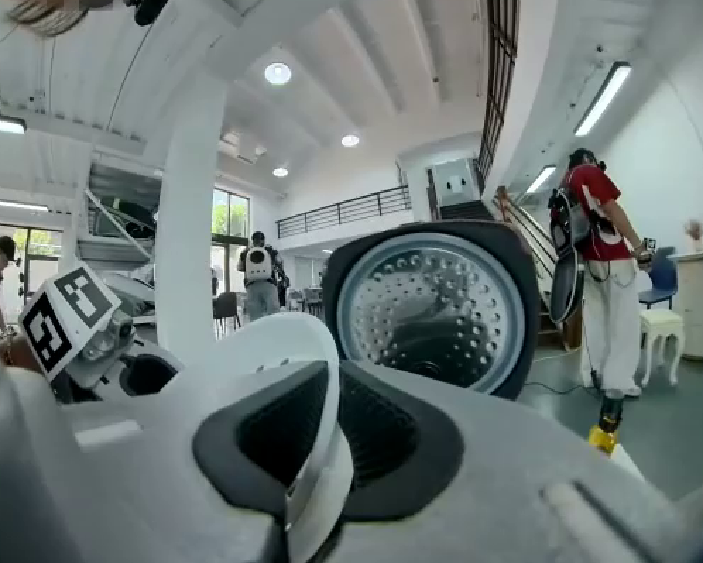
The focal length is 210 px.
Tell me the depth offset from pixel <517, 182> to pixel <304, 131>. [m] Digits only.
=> 2.2
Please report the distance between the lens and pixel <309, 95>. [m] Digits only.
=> 4.1
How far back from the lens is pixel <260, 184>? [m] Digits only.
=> 6.6
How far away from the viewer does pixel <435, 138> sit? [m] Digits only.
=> 5.1
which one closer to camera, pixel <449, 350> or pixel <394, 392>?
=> pixel <394, 392>
